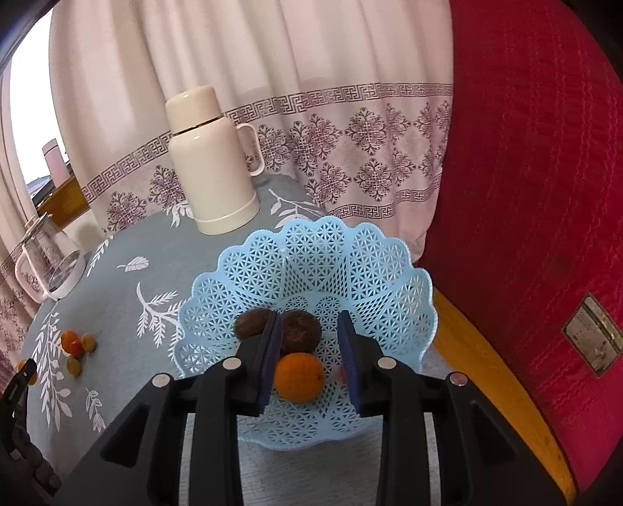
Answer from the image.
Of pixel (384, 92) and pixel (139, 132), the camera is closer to pixel (139, 132).
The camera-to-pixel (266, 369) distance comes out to 0.082 meters.
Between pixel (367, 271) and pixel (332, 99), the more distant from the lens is pixel (332, 99).
